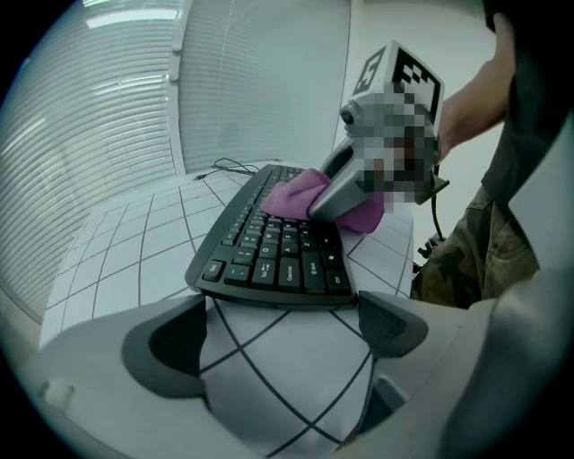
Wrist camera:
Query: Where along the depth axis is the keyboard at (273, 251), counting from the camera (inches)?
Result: about 4.5 inches
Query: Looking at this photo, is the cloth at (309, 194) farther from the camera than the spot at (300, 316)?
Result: yes
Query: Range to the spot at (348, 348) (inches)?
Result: about 2.8 inches
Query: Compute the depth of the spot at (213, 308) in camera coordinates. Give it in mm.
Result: about 88 millimeters
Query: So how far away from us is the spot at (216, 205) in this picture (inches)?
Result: about 8.8 inches
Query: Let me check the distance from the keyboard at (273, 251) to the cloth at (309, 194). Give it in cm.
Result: about 7.3 centimeters
